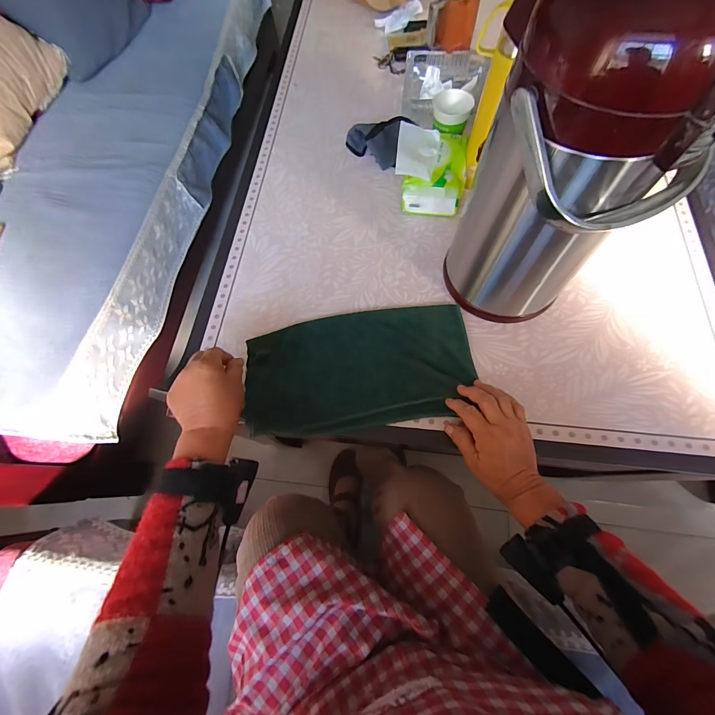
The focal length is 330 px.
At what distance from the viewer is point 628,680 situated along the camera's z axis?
0.292 metres

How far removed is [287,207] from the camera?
0.634m

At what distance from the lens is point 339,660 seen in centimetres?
39.4

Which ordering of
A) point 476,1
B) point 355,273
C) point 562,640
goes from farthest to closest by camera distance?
point 476,1 > point 355,273 > point 562,640

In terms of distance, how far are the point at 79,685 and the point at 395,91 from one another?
3.427ft

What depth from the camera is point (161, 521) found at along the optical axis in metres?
0.301

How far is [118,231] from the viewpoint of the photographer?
794 mm

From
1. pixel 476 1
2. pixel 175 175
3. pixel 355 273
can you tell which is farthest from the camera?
pixel 175 175

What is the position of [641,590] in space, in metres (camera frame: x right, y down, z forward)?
(0.256, 0.209, 0.303)

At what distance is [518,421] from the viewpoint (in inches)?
17.17

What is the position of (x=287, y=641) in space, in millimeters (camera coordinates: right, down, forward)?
(-80, 324, 382)

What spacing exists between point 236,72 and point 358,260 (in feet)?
3.469

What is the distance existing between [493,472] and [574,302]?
323 millimetres

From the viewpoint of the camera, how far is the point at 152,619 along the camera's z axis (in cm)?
25.8

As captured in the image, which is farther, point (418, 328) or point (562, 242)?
point (418, 328)

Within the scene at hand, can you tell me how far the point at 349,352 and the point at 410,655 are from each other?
38.1 cm

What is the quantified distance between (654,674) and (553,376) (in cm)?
32.3

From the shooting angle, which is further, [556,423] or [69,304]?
[69,304]

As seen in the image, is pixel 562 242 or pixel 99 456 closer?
pixel 562 242

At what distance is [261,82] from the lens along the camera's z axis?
4.971 feet

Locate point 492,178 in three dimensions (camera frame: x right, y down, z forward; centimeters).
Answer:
(15.2, -20.3, 37.2)

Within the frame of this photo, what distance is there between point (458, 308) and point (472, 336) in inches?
1.95

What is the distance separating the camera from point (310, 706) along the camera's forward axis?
36.2 cm
